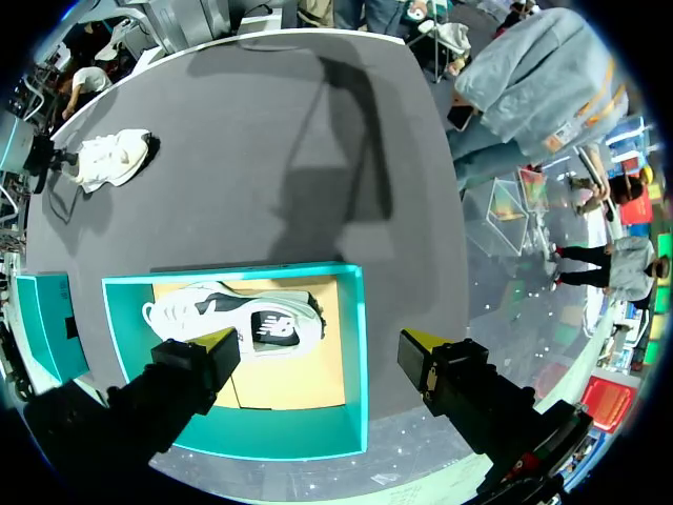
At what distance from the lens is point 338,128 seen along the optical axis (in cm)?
38.3

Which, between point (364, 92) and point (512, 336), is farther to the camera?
point (512, 336)

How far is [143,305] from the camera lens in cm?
29.0

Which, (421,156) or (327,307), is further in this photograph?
(421,156)

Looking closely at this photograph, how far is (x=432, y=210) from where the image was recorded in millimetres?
403

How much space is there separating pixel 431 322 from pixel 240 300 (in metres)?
0.356

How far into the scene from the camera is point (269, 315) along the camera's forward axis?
0.307 metres

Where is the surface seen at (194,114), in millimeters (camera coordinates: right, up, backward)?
(-292, 297, -346)

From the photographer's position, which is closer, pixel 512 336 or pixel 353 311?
pixel 353 311

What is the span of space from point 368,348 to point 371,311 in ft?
0.237

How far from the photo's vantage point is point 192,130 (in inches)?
13.63

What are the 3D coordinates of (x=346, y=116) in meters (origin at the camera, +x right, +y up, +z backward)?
(0.034, 0.271, -0.385)

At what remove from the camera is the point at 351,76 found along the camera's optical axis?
0.390 meters

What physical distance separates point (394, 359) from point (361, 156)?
15.52 inches

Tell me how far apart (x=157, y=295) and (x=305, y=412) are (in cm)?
36.3

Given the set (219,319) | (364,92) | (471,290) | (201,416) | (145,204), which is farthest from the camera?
(471,290)

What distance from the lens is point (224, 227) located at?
354 mm

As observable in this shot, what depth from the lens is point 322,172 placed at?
37.7cm

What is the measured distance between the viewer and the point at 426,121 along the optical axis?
40.9 centimetres

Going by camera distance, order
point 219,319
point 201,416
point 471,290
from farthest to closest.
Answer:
point 471,290 > point 201,416 > point 219,319

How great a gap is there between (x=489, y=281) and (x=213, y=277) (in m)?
1.711

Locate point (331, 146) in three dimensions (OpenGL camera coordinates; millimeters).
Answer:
(5, 194, -380)

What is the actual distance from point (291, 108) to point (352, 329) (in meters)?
0.410
